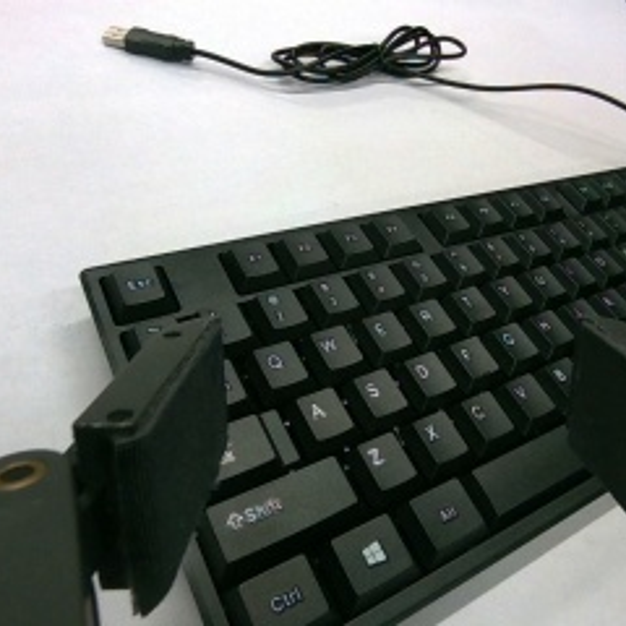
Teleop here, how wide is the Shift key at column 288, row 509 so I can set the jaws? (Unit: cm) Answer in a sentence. Side to side, the width of the Shift key at column 288, row 509 is about 1.6 cm.
